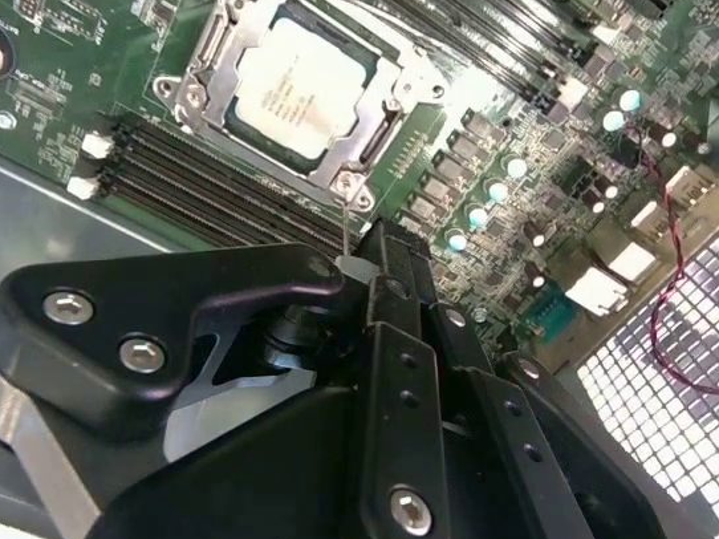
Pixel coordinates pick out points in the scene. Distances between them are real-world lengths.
(1) how far apart the spot at pixel (549,323) and the spot at pixel (72,155)
Solution: 0.235 metres
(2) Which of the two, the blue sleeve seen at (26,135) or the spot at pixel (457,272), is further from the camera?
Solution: No blue sleeve in view, so I can't say.
(3) What's the z-distance of the green motherboard seen at (506,136) from the camera?
Solution: 0.224 metres
